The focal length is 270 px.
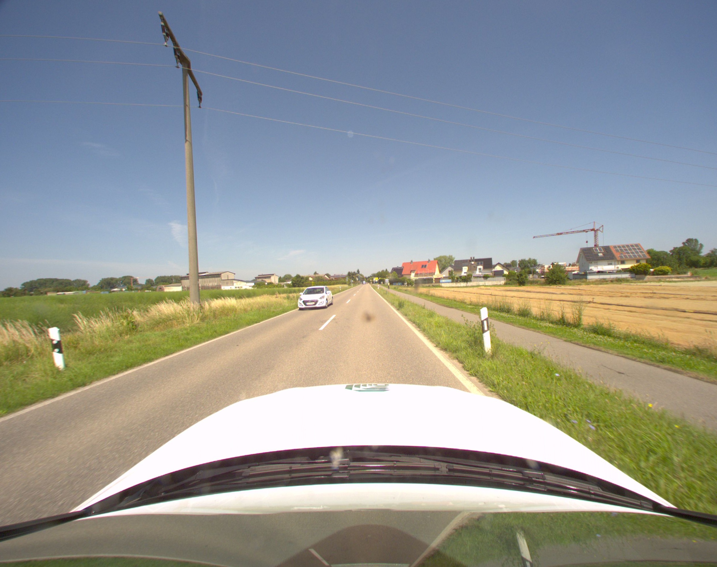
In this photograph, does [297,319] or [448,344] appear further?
[297,319]

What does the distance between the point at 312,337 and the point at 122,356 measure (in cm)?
414

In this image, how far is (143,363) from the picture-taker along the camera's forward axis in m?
5.73

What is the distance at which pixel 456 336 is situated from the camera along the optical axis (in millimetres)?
6519

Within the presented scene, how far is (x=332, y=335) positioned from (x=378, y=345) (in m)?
1.96

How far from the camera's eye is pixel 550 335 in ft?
29.3

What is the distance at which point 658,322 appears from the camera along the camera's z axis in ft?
36.1

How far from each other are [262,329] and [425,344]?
603cm

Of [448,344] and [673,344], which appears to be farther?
[673,344]

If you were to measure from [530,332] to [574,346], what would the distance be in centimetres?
218

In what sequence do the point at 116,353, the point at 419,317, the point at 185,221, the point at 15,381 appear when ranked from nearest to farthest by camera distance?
the point at 15,381 → the point at 116,353 → the point at 419,317 → the point at 185,221

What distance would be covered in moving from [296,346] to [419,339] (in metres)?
3.15

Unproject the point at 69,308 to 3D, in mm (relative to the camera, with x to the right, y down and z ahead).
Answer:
(-12306, 1099, 11208)

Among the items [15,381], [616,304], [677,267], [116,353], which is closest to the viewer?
[15,381]

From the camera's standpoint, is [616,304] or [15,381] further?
[616,304]

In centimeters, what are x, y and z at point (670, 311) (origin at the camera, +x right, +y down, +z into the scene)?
(1691, 160, 1475)

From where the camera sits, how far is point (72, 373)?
4745 mm

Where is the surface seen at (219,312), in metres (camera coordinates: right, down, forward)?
(-6.83, 1.46, 12.73)

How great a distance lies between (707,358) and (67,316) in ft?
61.5

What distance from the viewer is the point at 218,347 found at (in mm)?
7106

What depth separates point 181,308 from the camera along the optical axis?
38.6ft

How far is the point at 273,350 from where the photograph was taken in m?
6.28

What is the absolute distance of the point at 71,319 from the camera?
979 centimetres
